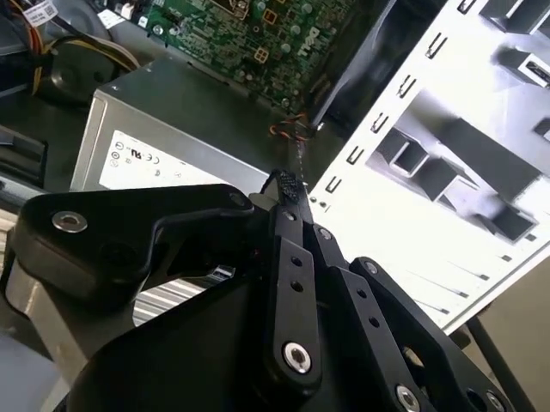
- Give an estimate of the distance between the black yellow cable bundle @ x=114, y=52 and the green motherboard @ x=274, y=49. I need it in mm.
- approx. 148 millimetres
